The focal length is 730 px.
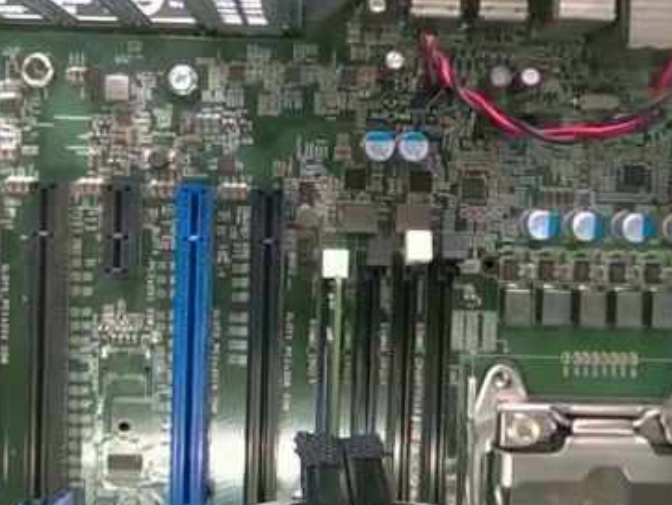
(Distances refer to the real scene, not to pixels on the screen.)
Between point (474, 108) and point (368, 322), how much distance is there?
69 millimetres

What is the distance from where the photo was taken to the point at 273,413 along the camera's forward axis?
214mm

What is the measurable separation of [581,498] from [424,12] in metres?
0.145

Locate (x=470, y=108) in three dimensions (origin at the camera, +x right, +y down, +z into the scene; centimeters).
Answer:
(3.9, -4.2, 21.1)

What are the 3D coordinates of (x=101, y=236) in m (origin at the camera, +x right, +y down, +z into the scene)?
(-0.065, -0.004, 0.201)

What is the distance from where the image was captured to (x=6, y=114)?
20.4 centimetres

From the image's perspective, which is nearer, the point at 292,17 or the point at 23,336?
the point at 292,17

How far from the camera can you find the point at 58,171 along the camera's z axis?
8.15 inches

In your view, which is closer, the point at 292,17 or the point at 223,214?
the point at 292,17

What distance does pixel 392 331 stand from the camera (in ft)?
0.702

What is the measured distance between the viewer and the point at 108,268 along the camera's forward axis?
0.655ft

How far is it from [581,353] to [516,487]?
0.043 metres

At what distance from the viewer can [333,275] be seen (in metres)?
0.194

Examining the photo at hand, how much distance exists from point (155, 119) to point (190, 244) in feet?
0.125

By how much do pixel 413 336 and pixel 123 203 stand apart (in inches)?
3.56

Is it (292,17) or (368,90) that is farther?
(368,90)

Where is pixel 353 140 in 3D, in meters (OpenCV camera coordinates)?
(0.005, -0.033, 0.210)

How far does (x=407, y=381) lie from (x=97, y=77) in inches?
4.92

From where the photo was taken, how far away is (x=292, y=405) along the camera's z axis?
216 millimetres

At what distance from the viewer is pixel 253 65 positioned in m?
0.207

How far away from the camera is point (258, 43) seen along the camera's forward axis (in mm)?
206
